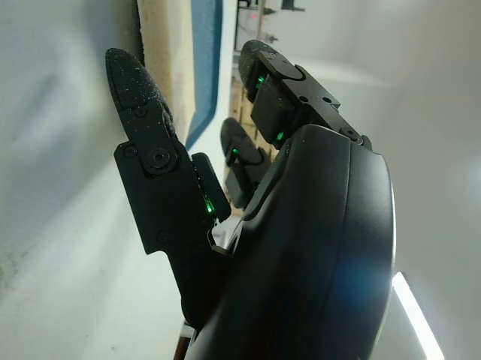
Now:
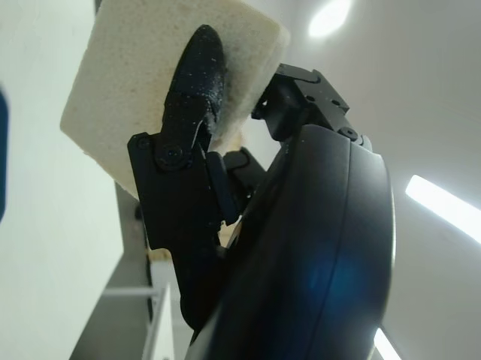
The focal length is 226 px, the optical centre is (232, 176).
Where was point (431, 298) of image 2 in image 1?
out of view
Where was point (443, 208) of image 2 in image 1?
out of view
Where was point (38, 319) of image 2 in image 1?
hidden
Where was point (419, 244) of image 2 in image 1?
out of view
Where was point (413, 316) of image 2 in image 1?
[463, 305]
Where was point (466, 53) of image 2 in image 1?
out of view
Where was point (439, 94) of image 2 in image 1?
out of view
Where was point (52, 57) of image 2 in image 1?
[226, 20]
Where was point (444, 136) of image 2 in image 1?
out of view
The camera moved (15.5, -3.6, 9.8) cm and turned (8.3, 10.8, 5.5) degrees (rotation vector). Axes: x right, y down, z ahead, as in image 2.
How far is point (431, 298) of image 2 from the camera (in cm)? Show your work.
In image 1: out of view, so can't triangulate
Estimated depth ≈ 215.1 cm
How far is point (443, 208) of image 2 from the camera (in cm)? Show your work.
In image 1: out of view, so can't triangulate
Estimated depth ≈ 200.1 cm
